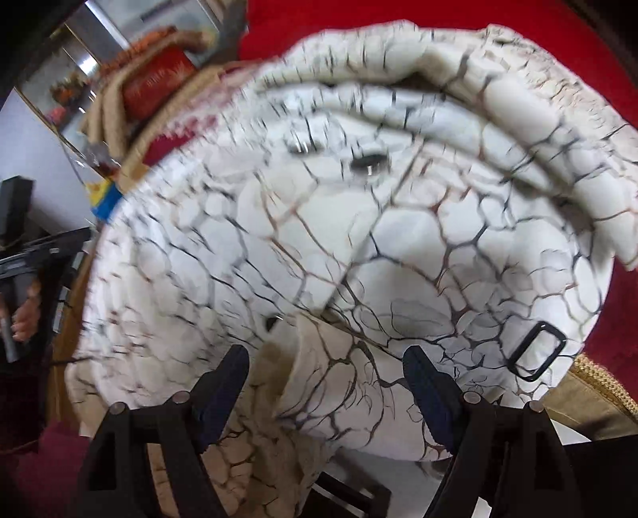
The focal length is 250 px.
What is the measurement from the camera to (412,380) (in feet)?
0.300

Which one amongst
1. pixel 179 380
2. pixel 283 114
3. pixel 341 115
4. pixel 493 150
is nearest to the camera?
pixel 493 150

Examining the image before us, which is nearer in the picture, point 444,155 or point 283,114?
point 444,155

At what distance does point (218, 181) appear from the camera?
0.163 meters

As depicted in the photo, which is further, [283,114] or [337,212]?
[283,114]

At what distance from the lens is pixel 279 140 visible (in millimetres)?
211

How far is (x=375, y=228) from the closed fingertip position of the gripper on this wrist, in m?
0.075

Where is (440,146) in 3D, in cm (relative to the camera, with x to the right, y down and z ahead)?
(8.3, -9.4, 13.9)

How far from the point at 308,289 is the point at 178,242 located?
102mm

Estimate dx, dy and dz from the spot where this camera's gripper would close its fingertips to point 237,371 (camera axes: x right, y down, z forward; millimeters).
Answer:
(-35, 0, -40)

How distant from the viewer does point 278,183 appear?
160mm

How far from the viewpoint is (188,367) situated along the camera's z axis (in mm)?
148

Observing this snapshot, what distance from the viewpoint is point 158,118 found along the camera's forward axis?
57.9 cm

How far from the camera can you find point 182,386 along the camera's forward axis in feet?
0.470

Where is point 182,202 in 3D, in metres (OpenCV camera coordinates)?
(-0.109, -0.060, 0.160)

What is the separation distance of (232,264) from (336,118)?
0.162 metres

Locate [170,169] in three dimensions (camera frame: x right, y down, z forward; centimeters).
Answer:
(-14.4, -10.4, 18.1)

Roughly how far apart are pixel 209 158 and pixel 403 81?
7.72 inches

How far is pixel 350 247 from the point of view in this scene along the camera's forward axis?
0.146 metres

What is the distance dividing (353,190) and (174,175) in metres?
0.158

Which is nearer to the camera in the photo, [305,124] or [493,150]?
[493,150]

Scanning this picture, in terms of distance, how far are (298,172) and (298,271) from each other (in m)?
0.071

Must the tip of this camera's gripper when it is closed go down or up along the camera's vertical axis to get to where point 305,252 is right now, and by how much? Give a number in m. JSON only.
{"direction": "up", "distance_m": 0.055}

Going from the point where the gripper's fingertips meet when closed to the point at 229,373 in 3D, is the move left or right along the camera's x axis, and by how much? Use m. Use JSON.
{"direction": "left", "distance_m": 0.037}

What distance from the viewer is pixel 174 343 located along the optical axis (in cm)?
14.8

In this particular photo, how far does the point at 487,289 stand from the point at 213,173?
205 mm

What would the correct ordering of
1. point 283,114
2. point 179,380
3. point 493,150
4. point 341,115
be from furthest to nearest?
point 283,114, point 341,115, point 179,380, point 493,150
